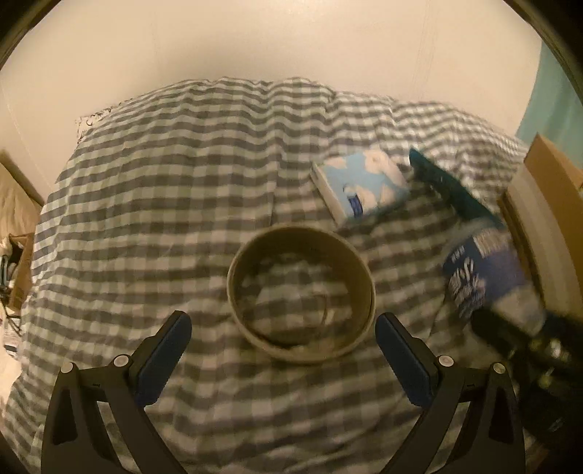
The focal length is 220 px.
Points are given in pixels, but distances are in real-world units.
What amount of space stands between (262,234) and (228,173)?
6.3 cm

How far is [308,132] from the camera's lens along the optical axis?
0.611 feet

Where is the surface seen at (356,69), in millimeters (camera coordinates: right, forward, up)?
(99, 222, 244)

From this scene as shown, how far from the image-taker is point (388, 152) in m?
0.184

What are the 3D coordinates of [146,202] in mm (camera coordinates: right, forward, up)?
(-101, 141, 34)

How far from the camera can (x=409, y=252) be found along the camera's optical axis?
14.9 cm

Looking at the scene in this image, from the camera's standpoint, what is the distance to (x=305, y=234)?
5.42 inches

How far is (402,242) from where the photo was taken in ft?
0.504

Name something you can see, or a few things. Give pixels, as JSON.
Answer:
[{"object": "brown cardboard tape ring", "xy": [301, 295]}]

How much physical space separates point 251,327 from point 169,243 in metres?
0.081

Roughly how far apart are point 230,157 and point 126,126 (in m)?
0.117

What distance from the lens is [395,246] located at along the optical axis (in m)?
0.153

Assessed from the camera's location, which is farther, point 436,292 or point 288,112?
point 288,112

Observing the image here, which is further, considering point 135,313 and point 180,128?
point 180,128

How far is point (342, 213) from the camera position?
145mm

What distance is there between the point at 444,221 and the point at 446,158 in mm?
85

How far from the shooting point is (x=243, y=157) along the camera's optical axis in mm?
165

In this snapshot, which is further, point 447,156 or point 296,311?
point 447,156
